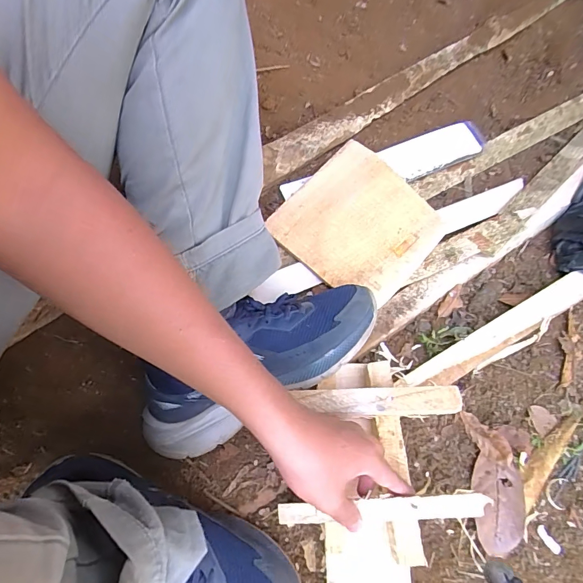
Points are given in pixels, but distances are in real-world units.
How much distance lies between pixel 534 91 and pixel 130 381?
0.792 m

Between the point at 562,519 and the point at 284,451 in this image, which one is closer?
the point at 284,451

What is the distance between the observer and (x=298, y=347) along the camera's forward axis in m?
0.426

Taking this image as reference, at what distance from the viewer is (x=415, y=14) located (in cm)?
67.1

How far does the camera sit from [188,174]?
1.146 feet

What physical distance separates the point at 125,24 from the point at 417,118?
467 mm

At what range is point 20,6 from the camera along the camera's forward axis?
0.889ft

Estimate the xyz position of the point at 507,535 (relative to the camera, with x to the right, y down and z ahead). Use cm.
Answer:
(23.1, 26.1, 42.1)

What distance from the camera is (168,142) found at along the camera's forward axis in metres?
0.331

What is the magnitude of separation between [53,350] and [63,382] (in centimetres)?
4.0

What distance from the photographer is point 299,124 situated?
60.4cm

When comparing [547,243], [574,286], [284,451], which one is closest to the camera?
[284,451]

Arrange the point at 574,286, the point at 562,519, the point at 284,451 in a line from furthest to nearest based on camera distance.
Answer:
the point at 574,286, the point at 562,519, the point at 284,451

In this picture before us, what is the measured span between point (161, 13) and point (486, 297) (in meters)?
0.487

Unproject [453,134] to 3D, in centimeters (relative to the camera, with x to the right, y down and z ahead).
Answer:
(24.9, -24.2, 60.5)

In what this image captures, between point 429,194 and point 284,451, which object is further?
point 429,194

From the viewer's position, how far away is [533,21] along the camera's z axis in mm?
692

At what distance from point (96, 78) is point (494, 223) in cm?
49.8

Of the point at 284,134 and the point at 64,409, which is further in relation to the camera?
the point at 284,134

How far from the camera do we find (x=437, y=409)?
0.406 metres

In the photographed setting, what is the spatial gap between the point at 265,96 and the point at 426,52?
306mm

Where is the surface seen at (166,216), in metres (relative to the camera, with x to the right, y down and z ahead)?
(-0.112, -0.068, 0.354)

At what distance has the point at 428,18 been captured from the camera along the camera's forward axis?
0.672 meters
